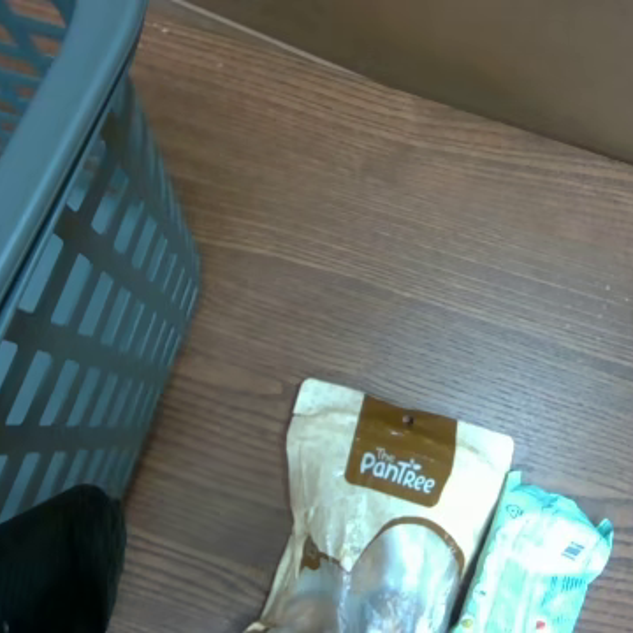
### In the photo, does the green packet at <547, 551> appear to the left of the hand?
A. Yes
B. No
B

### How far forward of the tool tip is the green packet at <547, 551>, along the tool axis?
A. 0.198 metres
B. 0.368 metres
A

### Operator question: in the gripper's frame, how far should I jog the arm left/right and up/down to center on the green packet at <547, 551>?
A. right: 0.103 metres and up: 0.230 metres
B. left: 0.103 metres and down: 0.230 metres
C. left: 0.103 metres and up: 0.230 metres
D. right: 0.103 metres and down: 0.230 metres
D

